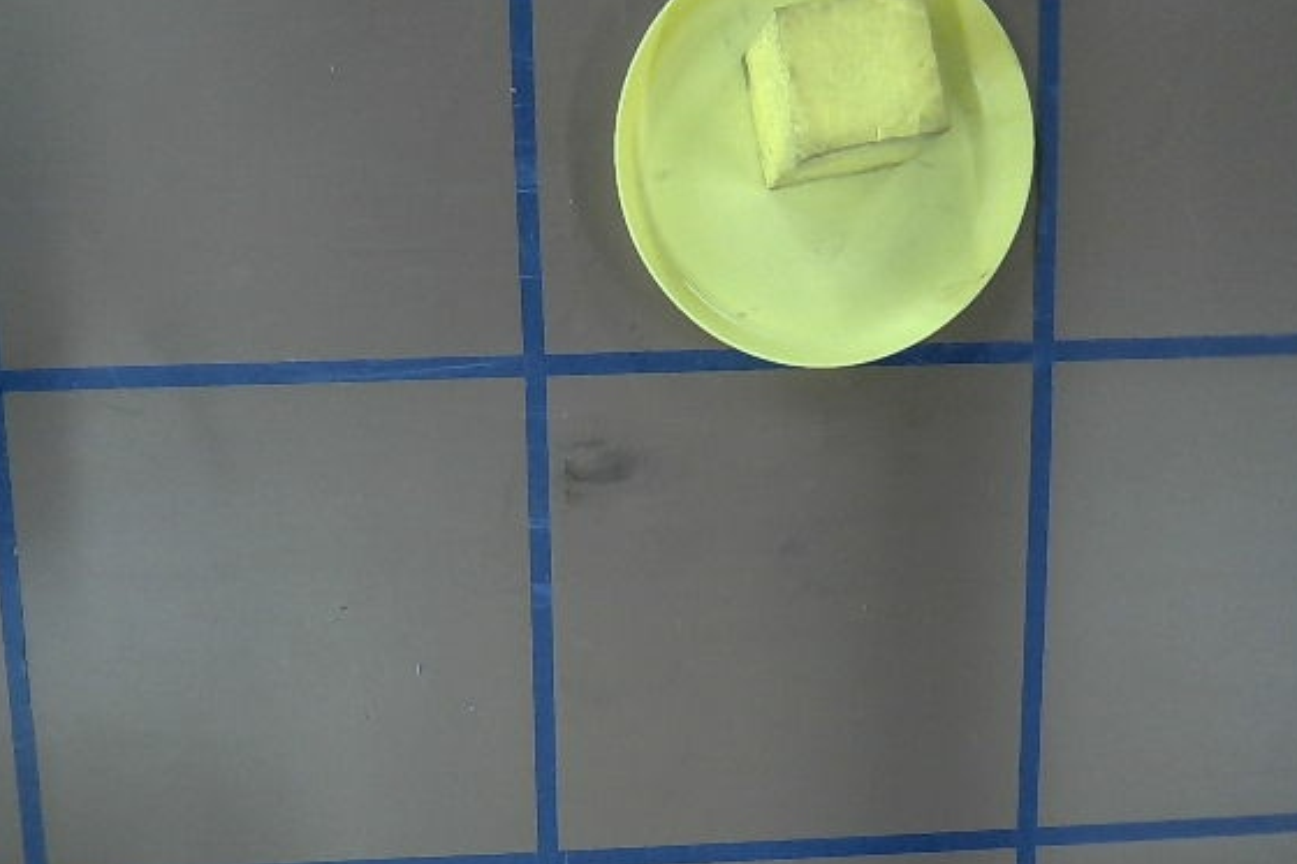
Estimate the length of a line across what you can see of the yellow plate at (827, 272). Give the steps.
Real span ~ 18.3 cm
Opposite edges: (617, 179), (1029, 179)
Span in the image = 1029 - 617 = 412 px
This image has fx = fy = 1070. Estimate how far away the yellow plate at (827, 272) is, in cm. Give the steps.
Distance = focal length * real span / span in the image = 1070 * 18.3 / 412 = 47.5 cm
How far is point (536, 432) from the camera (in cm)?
49.8
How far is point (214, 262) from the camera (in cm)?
47.9
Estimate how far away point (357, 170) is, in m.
0.48
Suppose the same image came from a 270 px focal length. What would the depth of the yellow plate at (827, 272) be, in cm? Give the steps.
Distance = focal length * real span / span in the image = 270 * 18.3 / 412 = 12.0 cm
